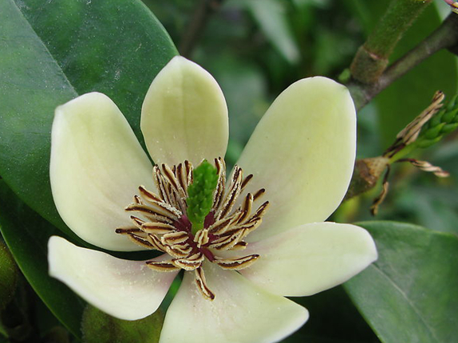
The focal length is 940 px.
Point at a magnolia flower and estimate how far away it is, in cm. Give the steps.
Position in the image: (230, 222)
Edge pixels: (53, 198), (369, 236)
Size in pixels = √((369 − 53)² + (236 − 198)²) = 318 px
True size ≈ 4.3 cm
Depth = focal length × true size / size in pixels = 940 × 4.3 / 318 = 12.7 cm
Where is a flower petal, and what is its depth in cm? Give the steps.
Position in the image: (302, 155)
Edge pixels: (276, 233), (325, 78)
Size in pixels = √((325 − 276)² + (233 − 78)²) = 163 px
True size ≈ 2.2 cm
Depth = focal length × true size / size in pixels = 940 × 2.2 / 163 = 12.7 cm
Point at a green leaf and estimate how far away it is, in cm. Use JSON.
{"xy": [33, 253], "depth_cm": 12.5}
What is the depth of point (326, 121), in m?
0.12
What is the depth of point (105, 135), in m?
0.13
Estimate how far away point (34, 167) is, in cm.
12.3
